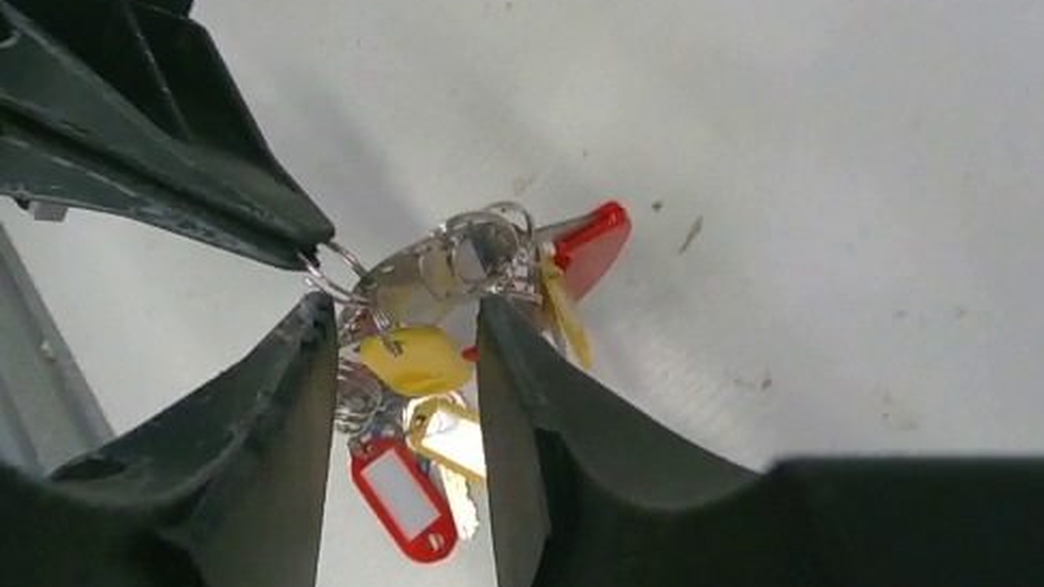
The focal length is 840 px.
### Edge to edge, how wide is the red tag near <404, 498>? Tell me briefly.
0.023 metres or so.

### Please, the length of the red tag near <404, 498>? Tell me briefly.
Around 0.050 metres long.

### Which is further off, the yellow tag near <562, 292> or the red tag near <404, 498>? Tell me briefly.
I'd go with the red tag.

